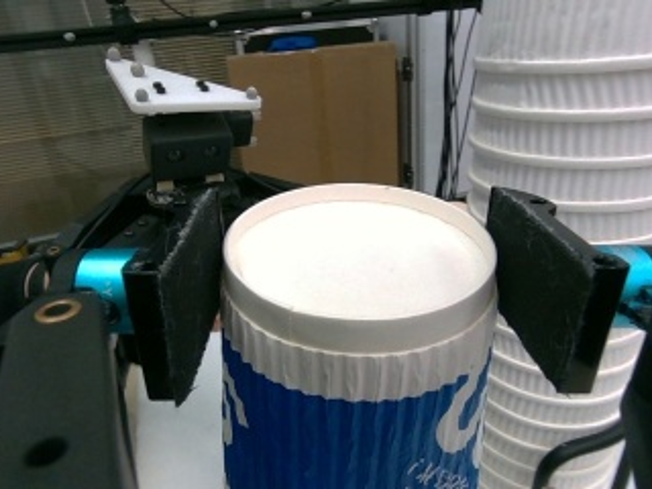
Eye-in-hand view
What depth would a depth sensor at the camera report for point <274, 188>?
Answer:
The depth is 24.9 cm.
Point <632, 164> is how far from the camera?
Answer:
Depth: 14.3 cm.
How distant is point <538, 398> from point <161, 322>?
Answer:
Estimated: 17.1 cm.
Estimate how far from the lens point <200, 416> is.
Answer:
Approximately 38.5 cm.
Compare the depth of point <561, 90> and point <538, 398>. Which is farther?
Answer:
The more distant is point <538, 398>.
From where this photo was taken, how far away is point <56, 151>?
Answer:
227.2 cm from the camera.
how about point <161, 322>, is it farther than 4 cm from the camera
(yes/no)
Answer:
yes
